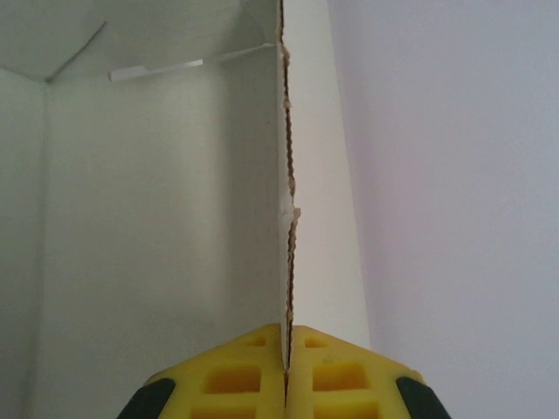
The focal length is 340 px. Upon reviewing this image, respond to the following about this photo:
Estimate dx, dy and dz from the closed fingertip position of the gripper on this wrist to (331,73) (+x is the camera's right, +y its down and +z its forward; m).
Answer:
(0.072, -0.232, 0.401)

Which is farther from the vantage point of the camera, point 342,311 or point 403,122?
point 403,122

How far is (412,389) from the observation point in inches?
2.37

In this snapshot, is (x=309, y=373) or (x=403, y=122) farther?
(x=403, y=122)

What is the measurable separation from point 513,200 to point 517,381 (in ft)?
0.86

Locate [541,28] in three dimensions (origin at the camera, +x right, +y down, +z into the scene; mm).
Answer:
(319, -221, 414)

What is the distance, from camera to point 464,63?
46.0 centimetres

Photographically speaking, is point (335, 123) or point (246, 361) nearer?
point (246, 361)

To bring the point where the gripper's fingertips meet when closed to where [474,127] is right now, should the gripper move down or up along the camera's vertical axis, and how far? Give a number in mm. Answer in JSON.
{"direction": "up", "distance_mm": 147}

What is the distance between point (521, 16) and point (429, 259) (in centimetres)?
34.3

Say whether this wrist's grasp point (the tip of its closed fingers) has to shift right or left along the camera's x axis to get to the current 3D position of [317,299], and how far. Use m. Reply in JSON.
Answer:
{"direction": "right", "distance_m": 0.036}

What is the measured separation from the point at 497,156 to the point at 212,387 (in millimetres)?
507

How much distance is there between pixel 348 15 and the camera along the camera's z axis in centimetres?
52.6

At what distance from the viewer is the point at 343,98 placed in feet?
1.76

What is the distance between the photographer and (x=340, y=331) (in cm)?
40.3

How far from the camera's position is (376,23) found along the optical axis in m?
0.51

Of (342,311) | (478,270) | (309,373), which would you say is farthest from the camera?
(478,270)

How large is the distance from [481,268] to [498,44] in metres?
0.30

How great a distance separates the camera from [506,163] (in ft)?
1.49

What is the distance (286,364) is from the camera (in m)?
0.07

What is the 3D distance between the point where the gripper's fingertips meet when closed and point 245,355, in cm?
2.3

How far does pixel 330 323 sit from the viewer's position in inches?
14.68

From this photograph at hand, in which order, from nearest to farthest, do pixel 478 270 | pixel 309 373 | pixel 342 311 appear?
pixel 309 373 → pixel 342 311 → pixel 478 270

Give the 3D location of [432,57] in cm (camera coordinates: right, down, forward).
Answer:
(21.4, -21.5, 47.8)

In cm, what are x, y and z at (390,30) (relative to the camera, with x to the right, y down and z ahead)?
(16.2, -26.5, 50.0)

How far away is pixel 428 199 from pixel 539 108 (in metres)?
0.18

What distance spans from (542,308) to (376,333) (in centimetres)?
24.0
